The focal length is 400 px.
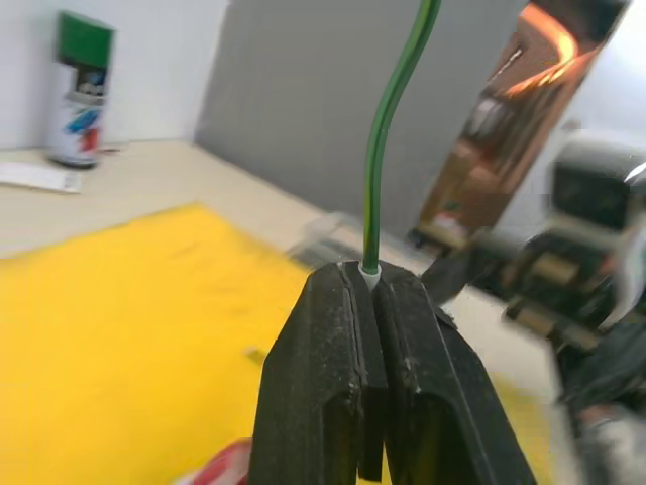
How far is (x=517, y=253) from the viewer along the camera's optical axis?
238 millimetres

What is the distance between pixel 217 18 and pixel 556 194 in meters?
0.795

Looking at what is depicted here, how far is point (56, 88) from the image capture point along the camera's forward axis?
0.511m

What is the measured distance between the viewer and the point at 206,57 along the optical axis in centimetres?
81.6

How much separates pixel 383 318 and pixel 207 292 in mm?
345

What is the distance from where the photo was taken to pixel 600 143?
0.194 m

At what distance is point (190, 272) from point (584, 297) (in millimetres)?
344

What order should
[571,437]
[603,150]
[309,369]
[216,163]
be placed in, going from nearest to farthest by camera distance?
[309,369] → [603,150] → [571,437] → [216,163]

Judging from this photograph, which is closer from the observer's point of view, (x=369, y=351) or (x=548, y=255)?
(x=369, y=351)

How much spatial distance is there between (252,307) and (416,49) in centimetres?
34.8

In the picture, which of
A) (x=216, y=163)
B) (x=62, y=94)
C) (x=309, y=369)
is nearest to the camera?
(x=309, y=369)

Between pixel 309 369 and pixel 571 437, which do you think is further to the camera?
pixel 571 437

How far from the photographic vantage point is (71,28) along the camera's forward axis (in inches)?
18.82

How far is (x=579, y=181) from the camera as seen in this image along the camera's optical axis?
19.7 cm

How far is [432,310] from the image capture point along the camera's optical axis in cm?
7.2

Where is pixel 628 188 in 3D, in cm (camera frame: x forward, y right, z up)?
(19.0, 14.5, 2.8)

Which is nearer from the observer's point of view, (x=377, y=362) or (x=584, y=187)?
(x=377, y=362)

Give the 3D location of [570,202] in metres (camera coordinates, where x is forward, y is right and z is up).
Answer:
(0.204, 0.127, 0.022)

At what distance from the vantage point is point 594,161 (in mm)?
191

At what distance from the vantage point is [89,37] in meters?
0.484

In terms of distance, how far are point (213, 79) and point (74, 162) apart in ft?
1.328

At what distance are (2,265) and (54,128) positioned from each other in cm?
28.2

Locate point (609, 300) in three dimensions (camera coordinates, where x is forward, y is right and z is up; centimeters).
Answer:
(19.7, 14.1, -2.7)
